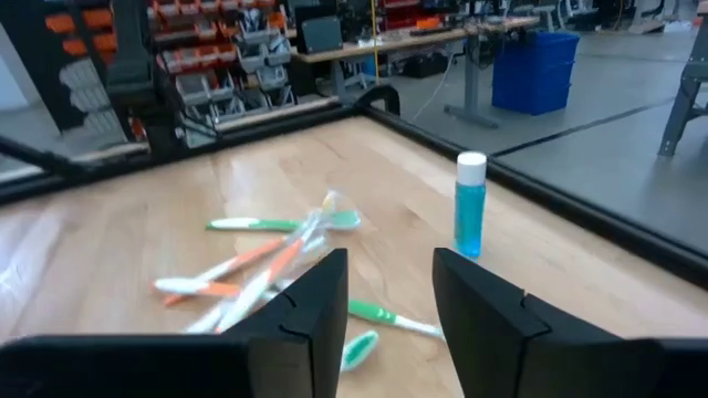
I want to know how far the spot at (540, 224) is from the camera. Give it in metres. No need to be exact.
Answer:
0.35
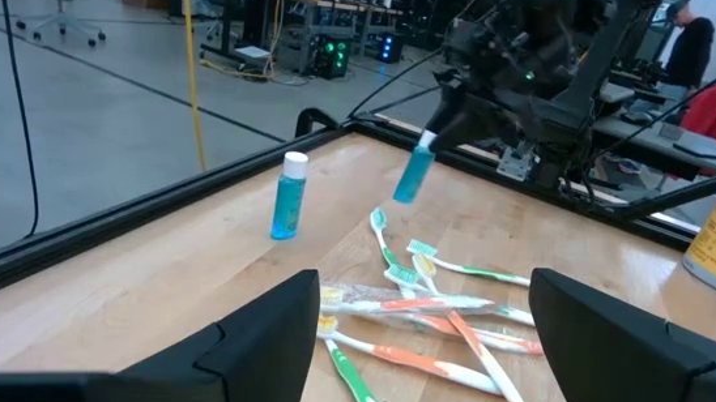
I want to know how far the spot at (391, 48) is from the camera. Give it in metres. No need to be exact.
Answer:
5.54
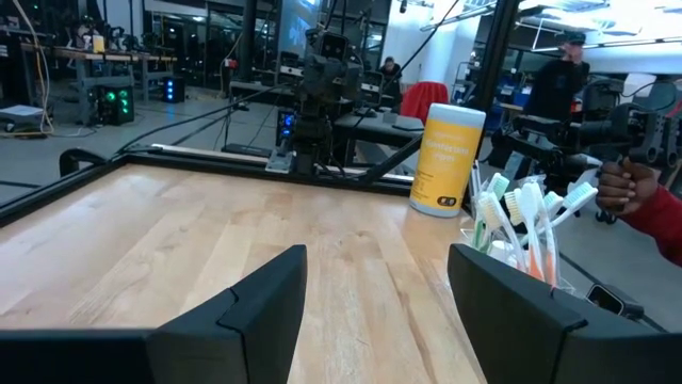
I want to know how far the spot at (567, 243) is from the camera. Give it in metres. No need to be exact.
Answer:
2.87
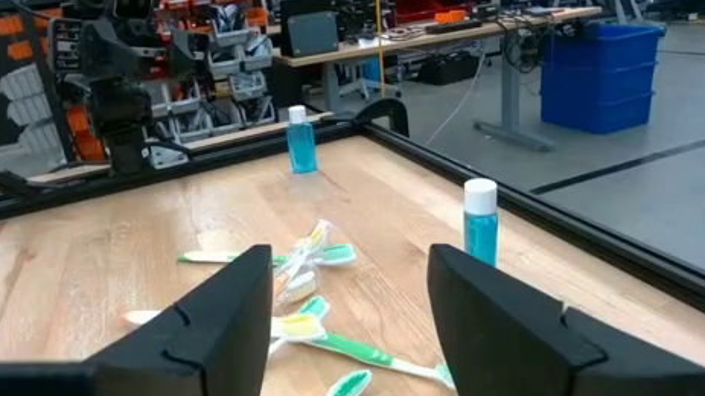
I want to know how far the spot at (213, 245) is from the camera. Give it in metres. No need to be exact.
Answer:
0.51
